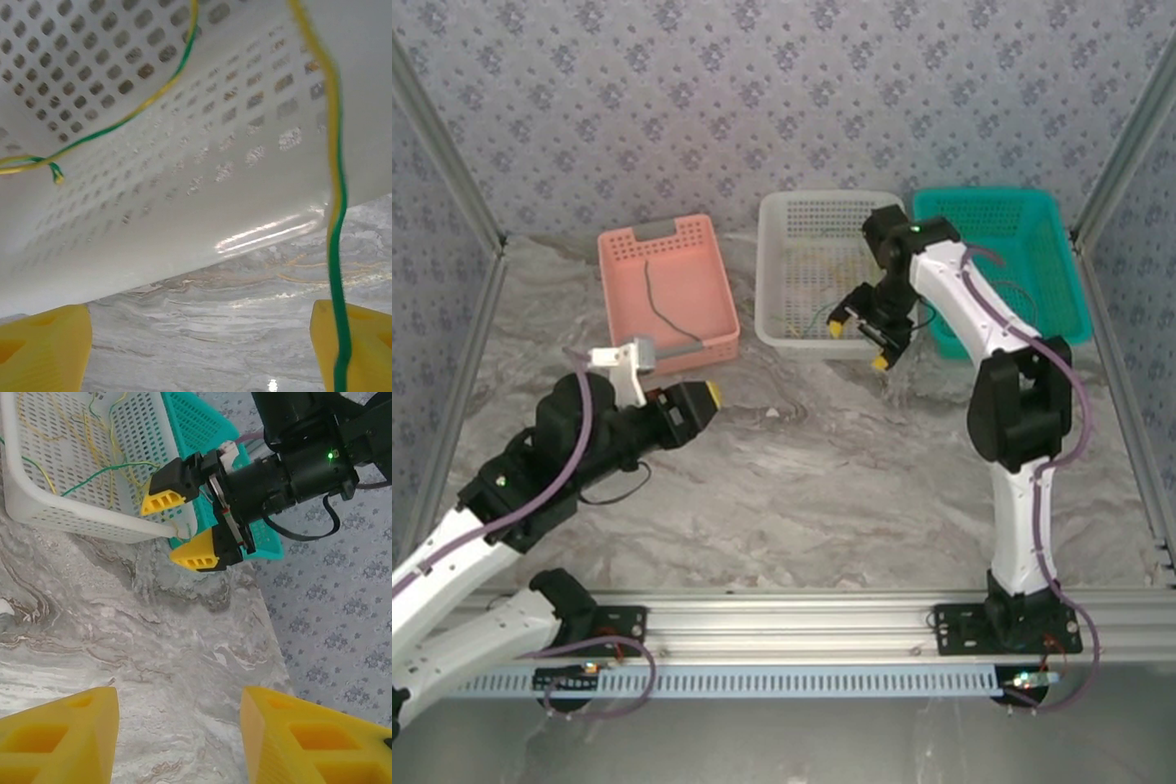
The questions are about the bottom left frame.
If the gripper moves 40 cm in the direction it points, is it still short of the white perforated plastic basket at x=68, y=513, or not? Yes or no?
no
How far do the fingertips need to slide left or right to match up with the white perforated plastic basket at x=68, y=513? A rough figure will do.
I'd say 11 cm to the left.
